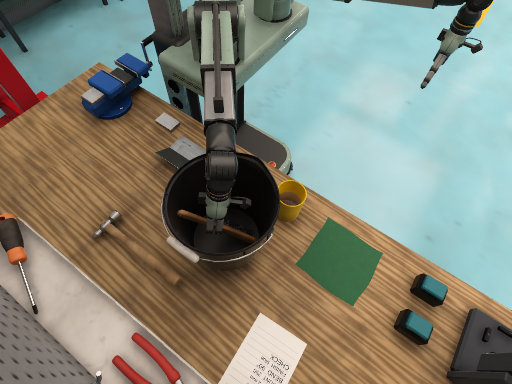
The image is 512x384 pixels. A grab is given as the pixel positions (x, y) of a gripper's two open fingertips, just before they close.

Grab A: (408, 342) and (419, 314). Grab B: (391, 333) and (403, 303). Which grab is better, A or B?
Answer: A

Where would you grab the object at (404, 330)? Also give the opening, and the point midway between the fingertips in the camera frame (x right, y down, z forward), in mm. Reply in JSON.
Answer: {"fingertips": [[408, 342], [419, 313]], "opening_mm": 89, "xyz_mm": [424, 364, 836]}

